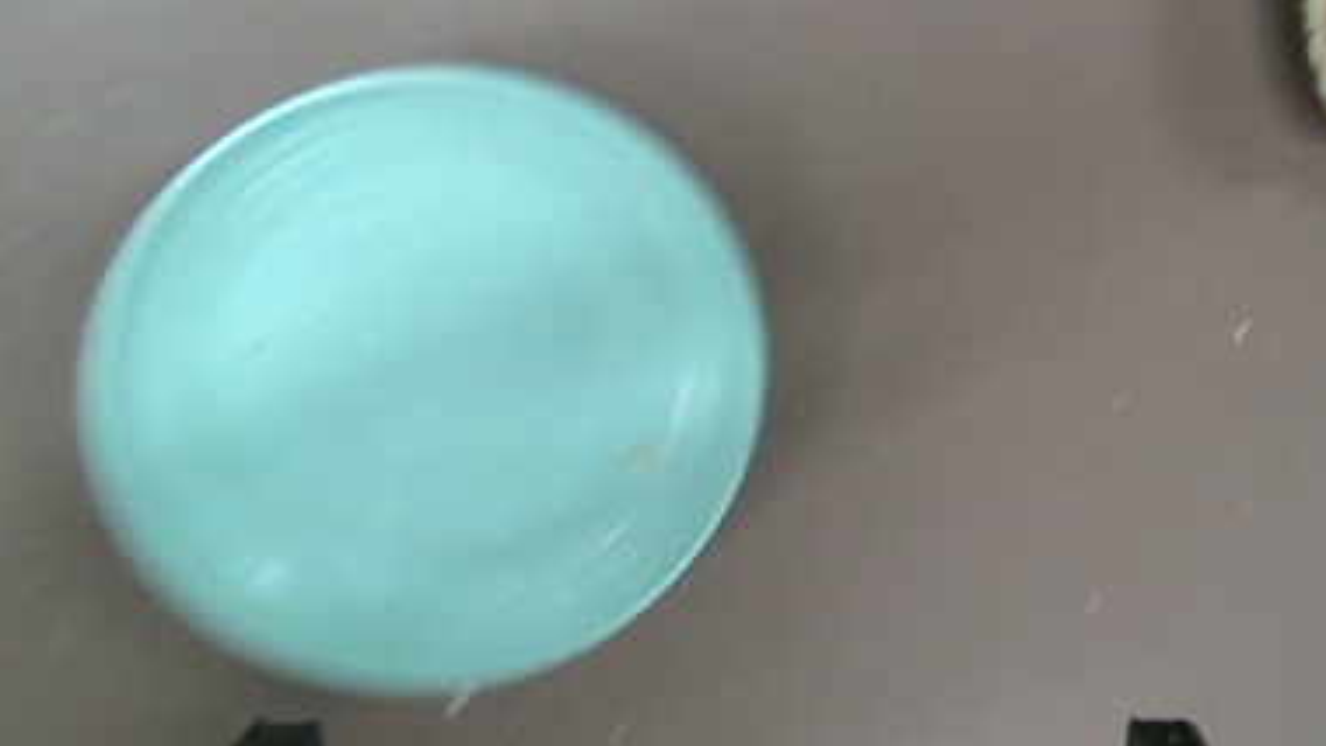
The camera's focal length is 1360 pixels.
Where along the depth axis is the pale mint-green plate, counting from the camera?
17.0 inches

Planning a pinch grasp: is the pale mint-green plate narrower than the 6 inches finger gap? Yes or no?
No

